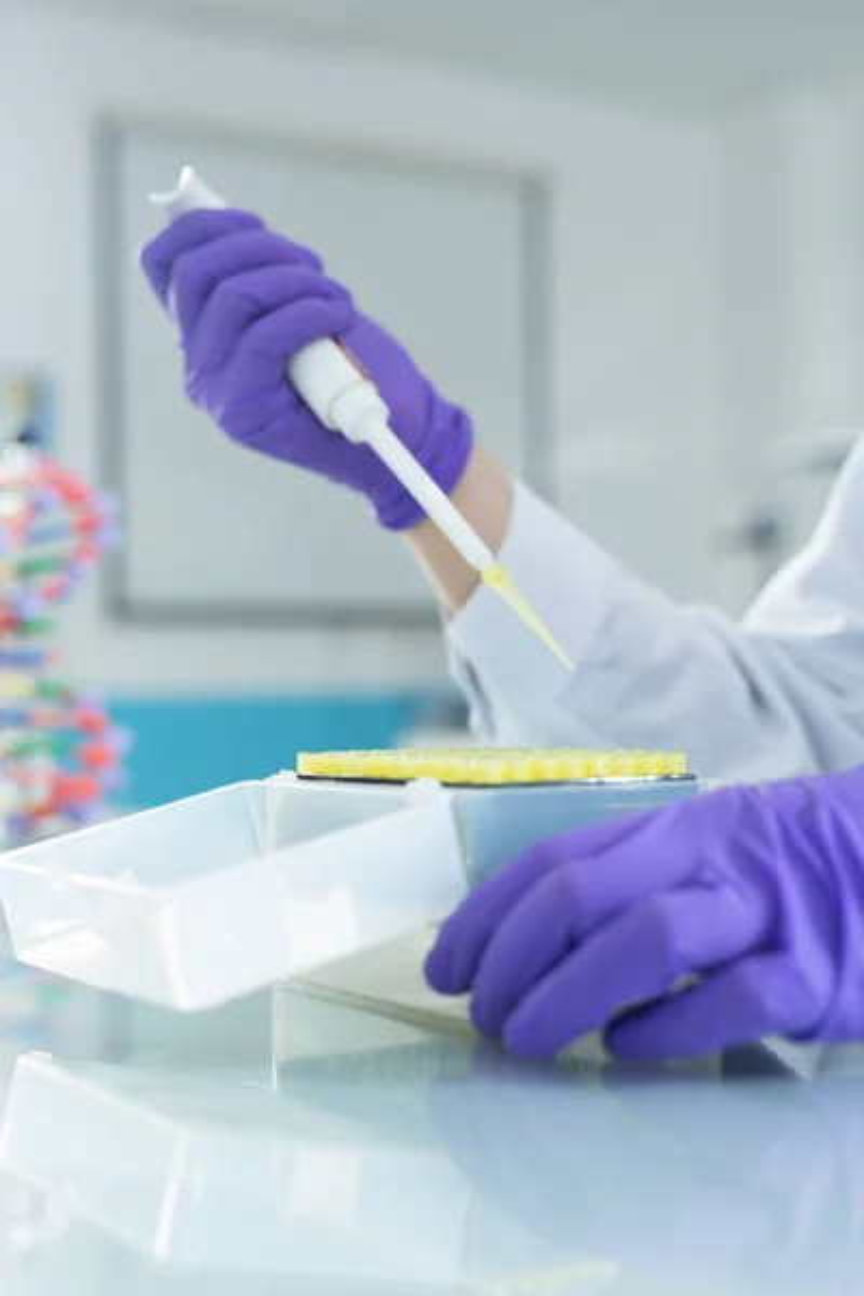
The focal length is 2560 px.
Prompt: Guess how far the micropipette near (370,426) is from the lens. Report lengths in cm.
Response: 110.9 cm

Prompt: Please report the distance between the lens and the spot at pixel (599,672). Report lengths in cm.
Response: 133.2 cm

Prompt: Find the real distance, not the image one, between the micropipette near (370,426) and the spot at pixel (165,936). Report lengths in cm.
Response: 35.4 cm

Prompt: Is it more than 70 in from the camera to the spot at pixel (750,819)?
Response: No

